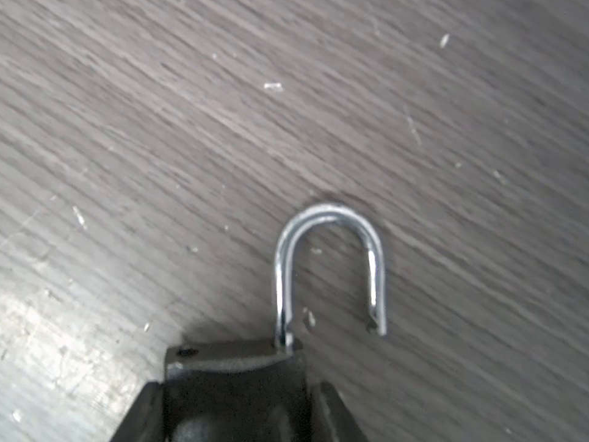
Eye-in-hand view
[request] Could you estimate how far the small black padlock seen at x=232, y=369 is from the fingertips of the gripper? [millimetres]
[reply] 13 mm.
